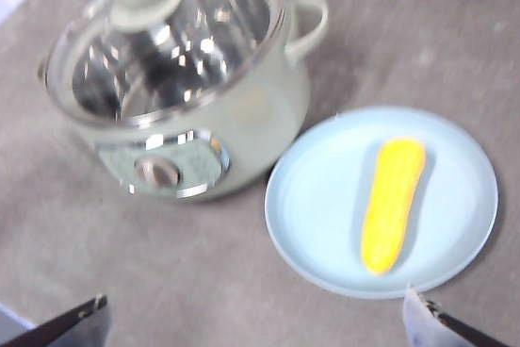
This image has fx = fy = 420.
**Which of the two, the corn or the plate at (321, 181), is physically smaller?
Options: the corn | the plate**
the corn

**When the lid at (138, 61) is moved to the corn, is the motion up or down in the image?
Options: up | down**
down

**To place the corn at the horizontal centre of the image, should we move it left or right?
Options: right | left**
left

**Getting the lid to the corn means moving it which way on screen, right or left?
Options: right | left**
right

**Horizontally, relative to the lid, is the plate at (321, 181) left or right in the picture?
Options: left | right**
right

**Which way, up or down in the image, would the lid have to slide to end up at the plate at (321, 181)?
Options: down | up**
down

